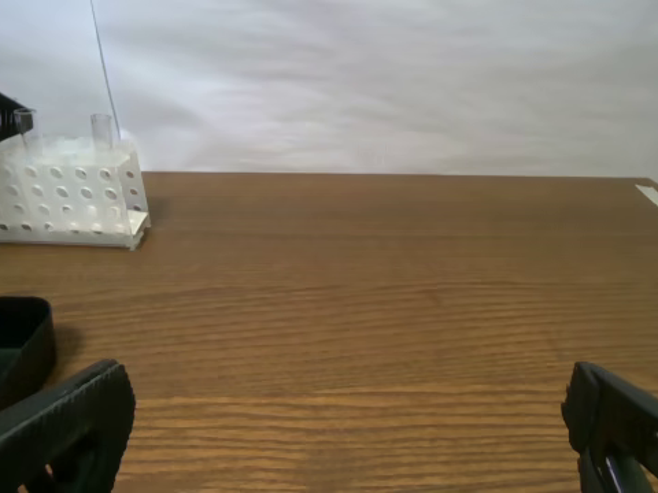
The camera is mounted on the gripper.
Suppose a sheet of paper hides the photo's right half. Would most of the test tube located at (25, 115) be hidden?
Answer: No.
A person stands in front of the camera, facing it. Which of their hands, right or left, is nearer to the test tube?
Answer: Right.
